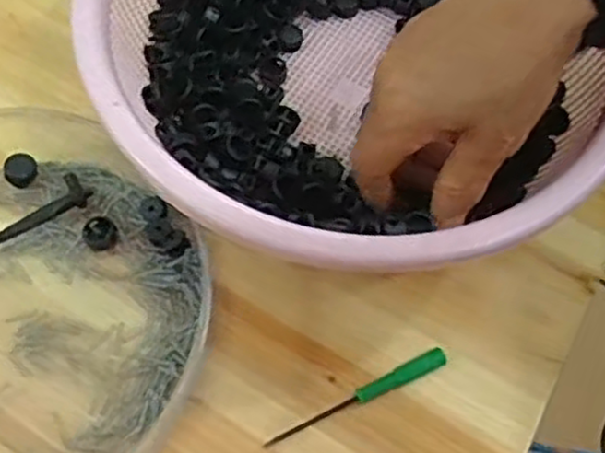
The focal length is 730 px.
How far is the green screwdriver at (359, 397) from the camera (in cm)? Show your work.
Edge pixels: (263, 445), (445, 354)
Physical size across the view ≈ 10.1 cm
Size in the image = √((445 - 263)² + (445 - 354)²) = 203 px
Depth = focal length · physical size / size in the image = 730 · 10.1 / 203 = 36.3 cm
